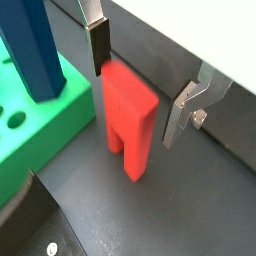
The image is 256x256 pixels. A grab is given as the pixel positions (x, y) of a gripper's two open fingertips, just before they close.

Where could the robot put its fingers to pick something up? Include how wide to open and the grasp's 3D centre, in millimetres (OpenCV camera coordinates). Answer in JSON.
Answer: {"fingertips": [[99, 89], [156, 139]], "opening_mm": 80, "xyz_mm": [0, -13, 168]}

